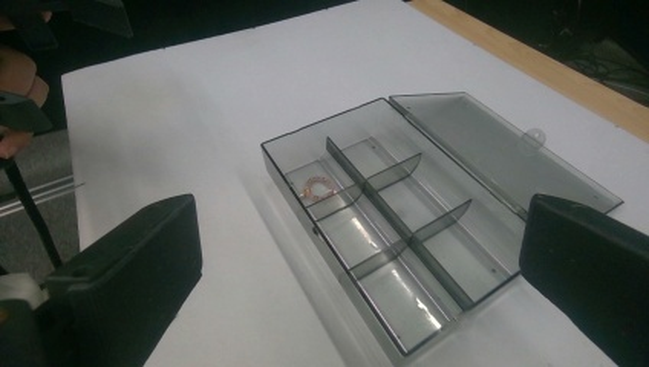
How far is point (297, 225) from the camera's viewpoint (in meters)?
0.271

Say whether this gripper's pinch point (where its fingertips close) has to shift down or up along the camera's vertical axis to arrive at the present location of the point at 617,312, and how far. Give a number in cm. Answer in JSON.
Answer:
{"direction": "down", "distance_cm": 1.8}

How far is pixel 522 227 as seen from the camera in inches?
8.74

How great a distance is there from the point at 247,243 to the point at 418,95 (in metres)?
0.255

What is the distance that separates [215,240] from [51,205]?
120.8 centimetres

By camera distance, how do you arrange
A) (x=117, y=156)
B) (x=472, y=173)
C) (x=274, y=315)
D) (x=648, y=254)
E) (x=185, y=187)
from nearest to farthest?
(x=648, y=254)
(x=274, y=315)
(x=472, y=173)
(x=185, y=187)
(x=117, y=156)

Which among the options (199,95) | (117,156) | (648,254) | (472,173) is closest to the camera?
(648,254)

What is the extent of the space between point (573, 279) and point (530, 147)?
0.290 metres

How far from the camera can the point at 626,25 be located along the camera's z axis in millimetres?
1177

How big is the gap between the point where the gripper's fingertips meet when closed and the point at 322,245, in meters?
0.117

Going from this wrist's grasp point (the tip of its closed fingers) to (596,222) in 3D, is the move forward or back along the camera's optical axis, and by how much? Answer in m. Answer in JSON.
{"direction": "back", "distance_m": 0.038}

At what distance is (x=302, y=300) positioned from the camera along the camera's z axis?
231mm

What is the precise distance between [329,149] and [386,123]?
0.062 m

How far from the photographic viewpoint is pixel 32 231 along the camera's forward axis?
1093 mm

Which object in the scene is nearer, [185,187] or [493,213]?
[493,213]

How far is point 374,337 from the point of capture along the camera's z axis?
8.48 inches

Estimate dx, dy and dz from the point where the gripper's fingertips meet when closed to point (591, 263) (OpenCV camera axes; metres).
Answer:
(0.050, 0.009, -0.040)

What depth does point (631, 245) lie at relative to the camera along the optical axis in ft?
0.213

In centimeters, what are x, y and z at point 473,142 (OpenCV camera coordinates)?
(14.9, -4.1, 32.7)

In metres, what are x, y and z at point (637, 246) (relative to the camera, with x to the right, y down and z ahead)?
(0.061, 0.012, 0.065)

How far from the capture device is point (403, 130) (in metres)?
0.298

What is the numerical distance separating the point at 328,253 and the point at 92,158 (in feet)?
0.843

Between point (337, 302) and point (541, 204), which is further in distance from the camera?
point (337, 302)

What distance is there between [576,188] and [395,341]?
0.231 meters

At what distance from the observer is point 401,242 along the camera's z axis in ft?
0.777

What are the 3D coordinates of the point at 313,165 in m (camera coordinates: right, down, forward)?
(-0.010, -0.017, 0.309)

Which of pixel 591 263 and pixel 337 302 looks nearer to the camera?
pixel 591 263
